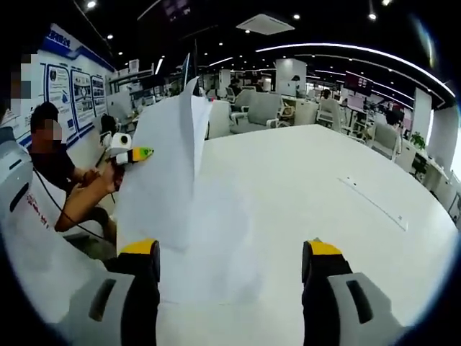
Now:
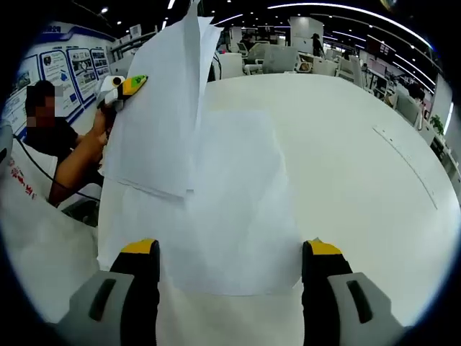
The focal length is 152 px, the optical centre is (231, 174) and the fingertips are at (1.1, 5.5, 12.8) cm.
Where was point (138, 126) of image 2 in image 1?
[145, 189]
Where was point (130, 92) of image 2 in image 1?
[138, 159]
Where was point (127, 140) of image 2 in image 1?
[136, 198]
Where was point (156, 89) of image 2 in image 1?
[160, 160]
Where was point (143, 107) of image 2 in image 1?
[149, 173]
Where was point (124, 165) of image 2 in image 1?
[136, 219]
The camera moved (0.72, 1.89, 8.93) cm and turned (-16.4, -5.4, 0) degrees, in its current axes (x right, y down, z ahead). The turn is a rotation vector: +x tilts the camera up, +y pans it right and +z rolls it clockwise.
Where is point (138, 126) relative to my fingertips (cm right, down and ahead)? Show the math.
Match in image 1: (145, 189)
Lens distortion: too large to triangulate
Estimated depth ~ 18.9 cm
Right of the camera ~ -13.9 cm
Down from the camera ~ -7.3 cm
Offset = (right, down, depth) - fingertips = (-13.9, -7.3, 18.9) - (1.1, 5.5, 12.8) = (-15.0, -12.8, 6.1) cm
Between the fingers? no
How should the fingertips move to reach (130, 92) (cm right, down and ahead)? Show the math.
Match in image 1: (138, 159)
Lens distortion: too large to triangulate
Estimated depth ~ 18.2 cm
Right of the camera ~ -16.5 cm
Down from the camera ~ -13.6 cm
Offset = (right, down, depth) - fingertips = (-16.5, -13.6, 18.2) - (1.1, 5.5, 12.8) = (-17.6, -19.1, 5.4) cm
Between the fingers? no
